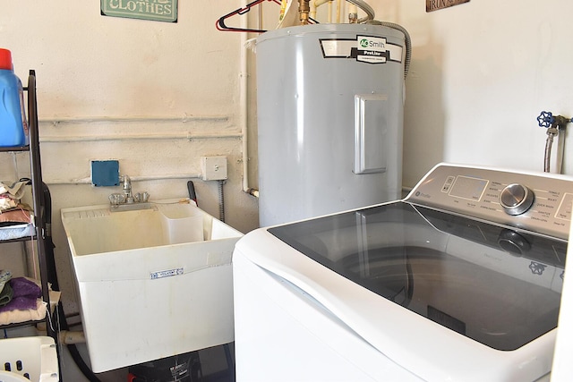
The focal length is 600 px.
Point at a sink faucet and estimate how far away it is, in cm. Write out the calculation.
Pixel: (128, 195)
Endpoints: (109, 196), (149, 193)
Span in pixels = √((149 − 109)² + (196 − 193)²) = 40 px
Real span ≈ 15.4 cm
Distance = focal length × real span ÷ span in pixels = 600 × 15.4 ÷ 40 = 231.0 cm
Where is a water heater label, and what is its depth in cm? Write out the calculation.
Pixel: (362, 49)
Endpoints: (320, 46), (401, 52)
Span in pixels = √((401 − 320)² + (52 − 46)²) = 81 px
Real span ≈ 25.6 cm
Distance = focal length × real span ÷ span in pixels = 600 × 25.6 ÷ 81 = 189.6 cm
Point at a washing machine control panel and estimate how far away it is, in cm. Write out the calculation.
Pixel: (500, 197)
Endpoints: (417, 184), (571, 207)
Span in pixels = √((571 − 417)² + (207 − 184)²) = 156 px
Real span ≈ 42.7 cm
Distance = focal length × real span ÷ span in pixels = 600 × 42.7 ÷ 156 = 164.2 cm
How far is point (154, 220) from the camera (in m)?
2.33
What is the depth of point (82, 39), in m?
2.24
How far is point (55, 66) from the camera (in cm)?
220.4
